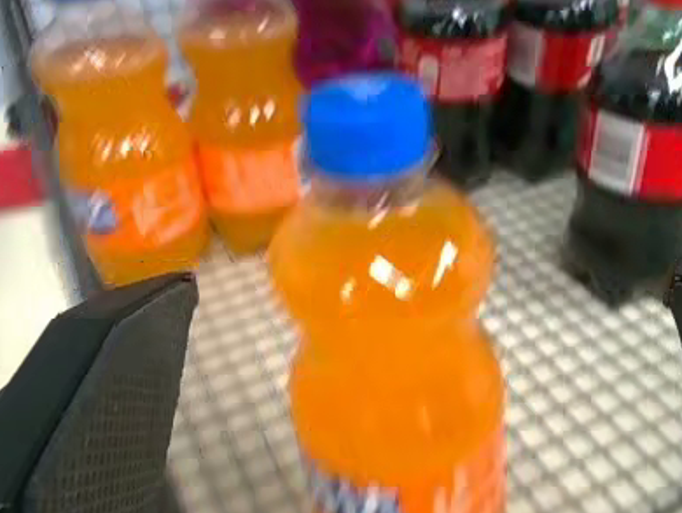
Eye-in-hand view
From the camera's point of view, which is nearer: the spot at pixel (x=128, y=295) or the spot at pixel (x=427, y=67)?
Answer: The spot at pixel (x=128, y=295)
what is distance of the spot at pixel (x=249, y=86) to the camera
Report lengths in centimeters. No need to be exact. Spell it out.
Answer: Thirty-two centimetres
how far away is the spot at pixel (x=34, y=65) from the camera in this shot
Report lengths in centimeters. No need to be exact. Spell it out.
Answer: Twenty-nine centimetres
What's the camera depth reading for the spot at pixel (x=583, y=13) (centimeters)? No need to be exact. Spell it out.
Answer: Thirty-five centimetres
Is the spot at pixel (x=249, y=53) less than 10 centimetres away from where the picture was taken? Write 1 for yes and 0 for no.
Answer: 0
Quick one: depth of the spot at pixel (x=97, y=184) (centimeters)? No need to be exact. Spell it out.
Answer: Thirty-one centimetres
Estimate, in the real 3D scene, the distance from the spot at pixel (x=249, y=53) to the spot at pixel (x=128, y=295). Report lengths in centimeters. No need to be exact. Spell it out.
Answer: Twenty-four centimetres
